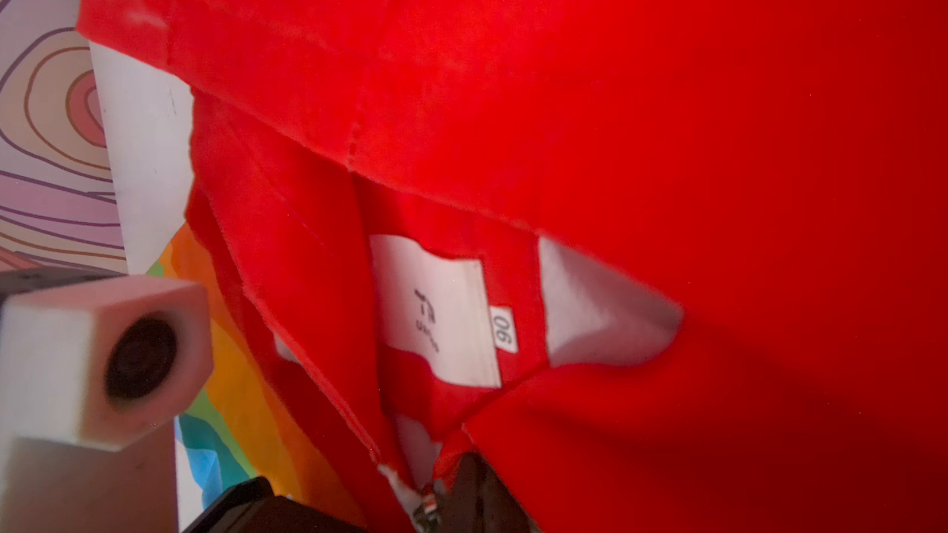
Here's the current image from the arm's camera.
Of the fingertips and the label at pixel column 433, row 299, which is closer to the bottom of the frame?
the fingertips
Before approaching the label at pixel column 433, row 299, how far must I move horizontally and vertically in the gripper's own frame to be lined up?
1.7 centimetres left, 3.2 centimetres up
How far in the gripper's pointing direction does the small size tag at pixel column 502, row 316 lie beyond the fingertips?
1.0 centimetres
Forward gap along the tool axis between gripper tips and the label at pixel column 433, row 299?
2.1 centimetres
